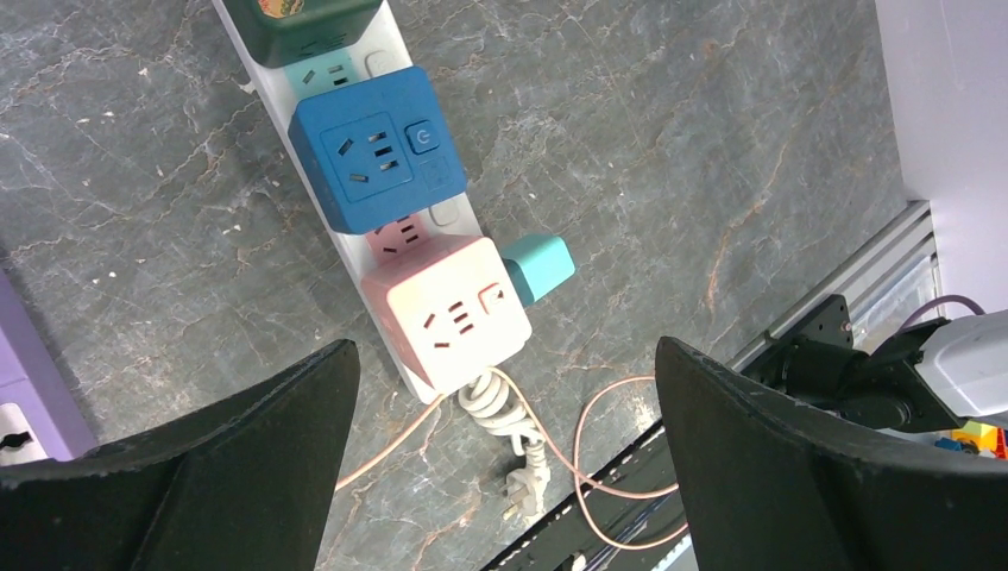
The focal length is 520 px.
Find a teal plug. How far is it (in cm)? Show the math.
Location: (536, 256)
Endpoints: (525, 237), (551, 289)
Size in the image = √((551 − 525)² + (289 − 237)²) = 58 px
True size ≈ 3.4 cm
Distance from the camera = focal length × true size / size in the image = 520 × 3.4 / 58 = 30.5 cm
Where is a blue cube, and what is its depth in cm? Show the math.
Location: (369, 130)
Endpoints: (351, 85), (401, 217)
Size in the image = √((401 − 351)² + (217 − 85)²) = 141 px
True size ≈ 5.8 cm
Distance from the camera = focal length × true size / size in the image = 520 × 5.8 / 141 = 21.4 cm
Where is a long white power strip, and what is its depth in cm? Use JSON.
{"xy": [379, 56], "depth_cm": 27.2}
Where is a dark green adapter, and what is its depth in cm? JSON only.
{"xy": [291, 30], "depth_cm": 20.6}
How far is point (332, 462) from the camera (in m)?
0.12
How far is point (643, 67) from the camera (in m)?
0.40
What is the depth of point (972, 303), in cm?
62.6
